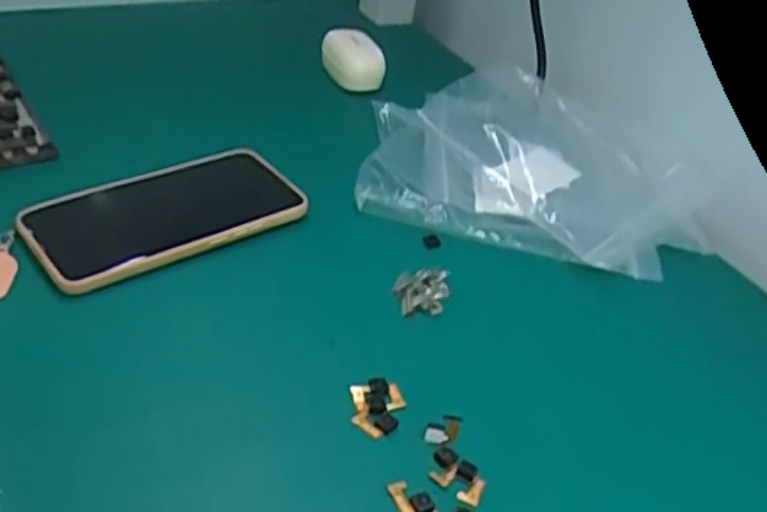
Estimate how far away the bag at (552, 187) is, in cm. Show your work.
Edges: (359, 168), (707, 251)
True span parallel to the image plane ≈ 25.2 cm
Span in pixels = sqrt((707 - 359)^2 + (251 - 168)^2) = 358 px
Focal length ≈ 820 px
Depth = focal length * true span / span in pixels = 820 * 25.2 / 358 = 57.7 cm
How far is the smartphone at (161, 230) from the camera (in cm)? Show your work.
Edges: (37, 261), (293, 183)
True span parallel to the image plane ≈ 16.0 cm
Span in pixels = sqrt((293 - 37)^2 + (261 - 183)^2) = 268 px
Depth = focal length * true span / span in pixels = 820 * 16.0 / 268 = 49.0 cm
